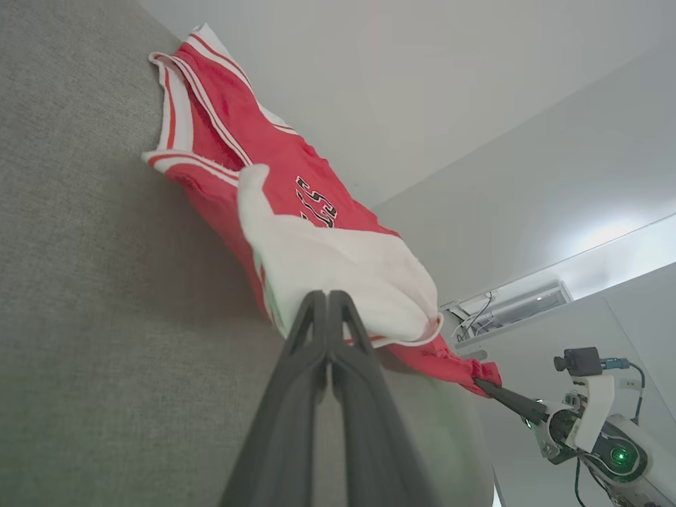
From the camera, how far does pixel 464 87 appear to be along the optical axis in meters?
0.62

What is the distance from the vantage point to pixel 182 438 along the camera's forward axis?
0.16m

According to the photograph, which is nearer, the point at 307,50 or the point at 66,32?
the point at 66,32

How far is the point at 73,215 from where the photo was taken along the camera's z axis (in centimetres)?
15.9

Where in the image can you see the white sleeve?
(341, 274)

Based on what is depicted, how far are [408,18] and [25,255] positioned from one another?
548 mm

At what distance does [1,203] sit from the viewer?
13.7 cm

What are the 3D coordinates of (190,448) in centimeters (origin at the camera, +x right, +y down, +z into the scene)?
(-6.9, 9.1, 16.0)

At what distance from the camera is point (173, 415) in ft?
0.52

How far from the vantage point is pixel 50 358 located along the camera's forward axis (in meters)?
0.13

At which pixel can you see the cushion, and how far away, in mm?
(24, 282), 133 mm

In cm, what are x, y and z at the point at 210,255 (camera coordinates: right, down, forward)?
(-8.0, 0.2, 21.7)

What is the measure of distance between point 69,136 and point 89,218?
5.2cm

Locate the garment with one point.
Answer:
(249, 134)

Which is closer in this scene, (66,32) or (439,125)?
(66,32)

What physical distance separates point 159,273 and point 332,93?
1.589ft

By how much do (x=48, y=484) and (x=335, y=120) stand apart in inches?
23.77

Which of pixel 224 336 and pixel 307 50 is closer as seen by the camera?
pixel 224 336

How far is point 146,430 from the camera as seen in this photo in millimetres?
148

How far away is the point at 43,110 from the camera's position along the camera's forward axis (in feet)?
0.56
